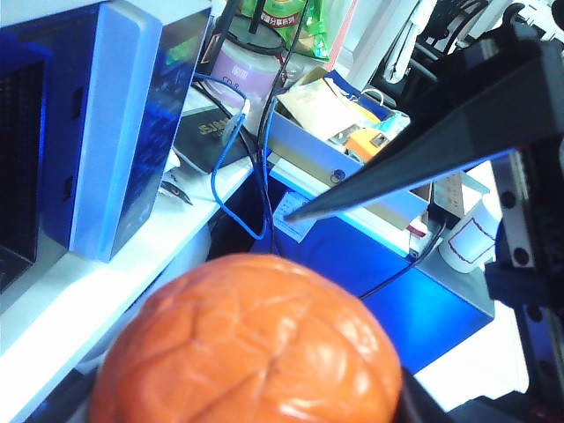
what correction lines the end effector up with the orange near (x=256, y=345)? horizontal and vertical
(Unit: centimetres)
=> right 0.3 cm, up 2.0 cm
